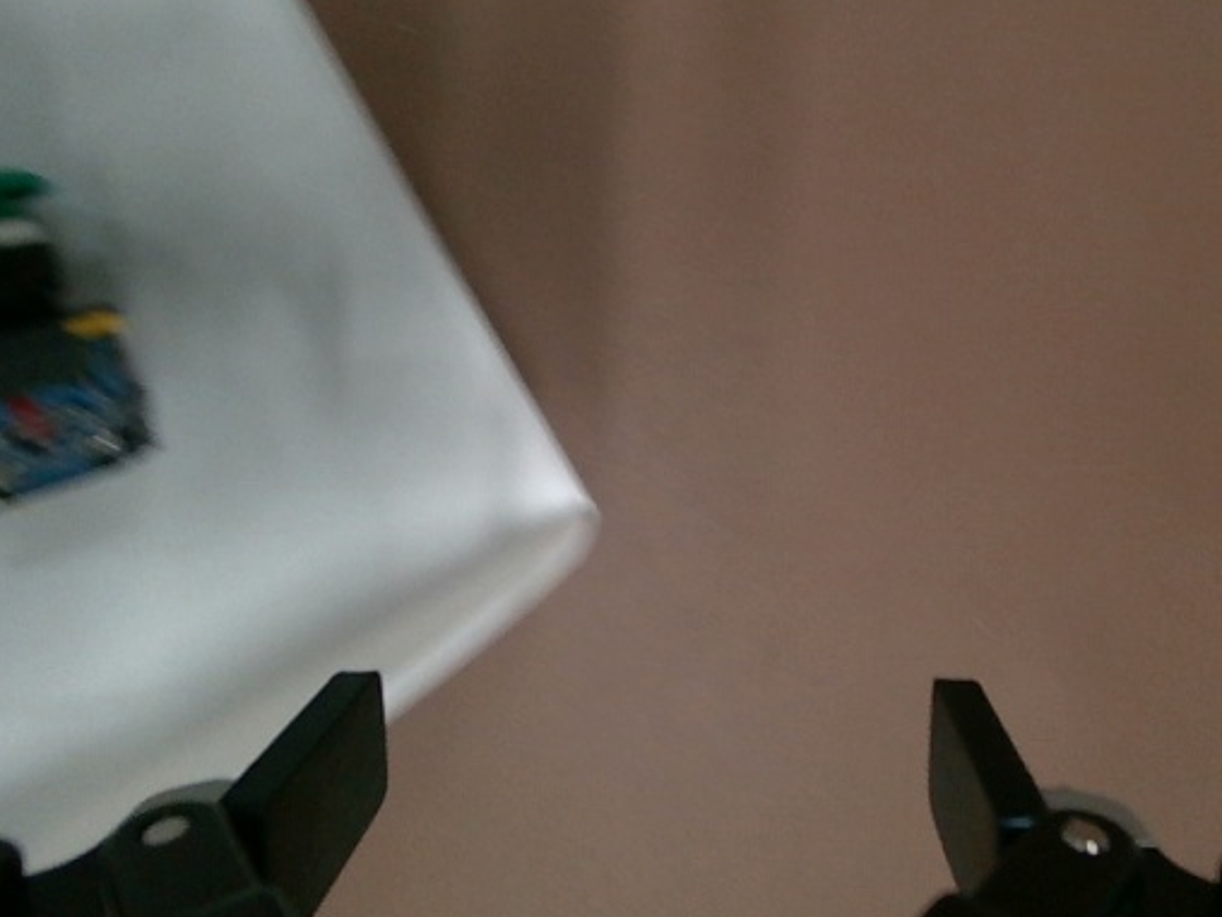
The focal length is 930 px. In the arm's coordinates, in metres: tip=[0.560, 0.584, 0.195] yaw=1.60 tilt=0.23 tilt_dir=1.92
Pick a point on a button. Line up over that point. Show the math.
Button: pixel (1, 227)
Spot straight below the gripper: (585, 500)
Gap right in the picture ≈ -0.158 m
Gap up in the picture ≈ 0.094 m
Picture right, in the arm's axes = (cos(yaw), sin(yaw)) = (cos(1.60), sin(1.60)) = (-0.029, 1.000)
Picture up, in the arm's axes = (-sin(yaw), cos(yaw)) = (-1.000, -0.029)
Move = gap right × picture right + gap up × picture up = -0.158 × (-0.029, 1.000) + 0.094 × (-1.000, -0.029) = (-0.089, -0.161) m
Target = tip + move = (0.560, 0.584) + (-0.089, -0.161) = (0.471, 0.423) m
Distance to move = √((-0.089)² + (-0.161)²) = 0.184 m
Lined up to begin with (within 0.02 m)? 0.184 ≥ 0.02, so no
